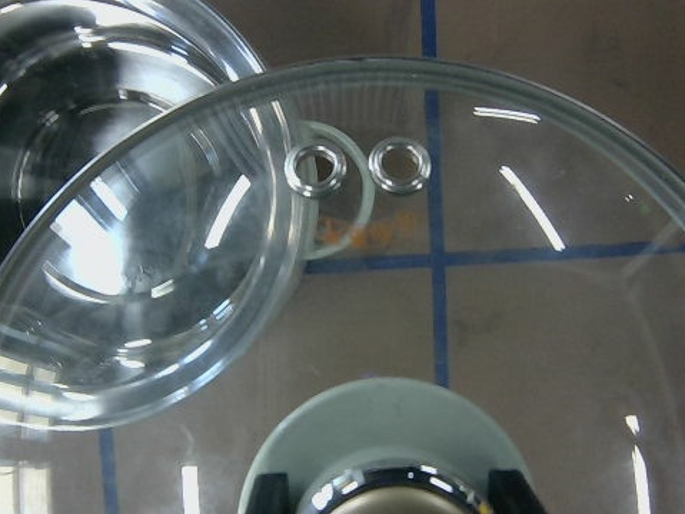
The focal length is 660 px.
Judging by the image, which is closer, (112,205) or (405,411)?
(405,411)

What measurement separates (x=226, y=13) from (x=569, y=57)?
0.235m

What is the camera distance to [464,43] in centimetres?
45.0

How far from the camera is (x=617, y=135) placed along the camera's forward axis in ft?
0.681

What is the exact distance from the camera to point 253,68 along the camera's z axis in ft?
1.049

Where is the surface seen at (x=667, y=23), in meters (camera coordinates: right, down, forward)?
(0.221, -0.159, 0.449)

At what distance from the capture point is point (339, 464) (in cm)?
14.9

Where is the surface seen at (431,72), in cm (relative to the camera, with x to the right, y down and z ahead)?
(2.8, -5.8, 20.7)

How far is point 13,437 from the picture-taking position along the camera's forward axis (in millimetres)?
215

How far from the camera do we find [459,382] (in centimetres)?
46.1

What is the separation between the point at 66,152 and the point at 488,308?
29.2cm

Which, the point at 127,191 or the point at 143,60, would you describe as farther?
the point at 143,60

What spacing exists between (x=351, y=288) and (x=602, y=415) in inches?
7.02

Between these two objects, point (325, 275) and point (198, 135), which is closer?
point (198, 135)

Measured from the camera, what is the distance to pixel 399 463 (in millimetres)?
141

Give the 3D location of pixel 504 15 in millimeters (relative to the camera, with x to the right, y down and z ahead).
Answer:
(109, -164, 448)

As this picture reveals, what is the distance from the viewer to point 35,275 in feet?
0.696

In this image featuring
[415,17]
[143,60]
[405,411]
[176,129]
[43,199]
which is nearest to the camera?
[405,411]

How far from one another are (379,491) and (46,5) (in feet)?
1.031

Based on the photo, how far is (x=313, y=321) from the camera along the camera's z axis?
1.290 ft

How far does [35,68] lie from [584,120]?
0.314 metres

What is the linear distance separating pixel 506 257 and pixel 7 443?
28.5 centimetres

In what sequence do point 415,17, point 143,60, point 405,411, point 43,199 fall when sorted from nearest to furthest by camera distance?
point 405,411, point 143,60, point 43,199, point 415,17
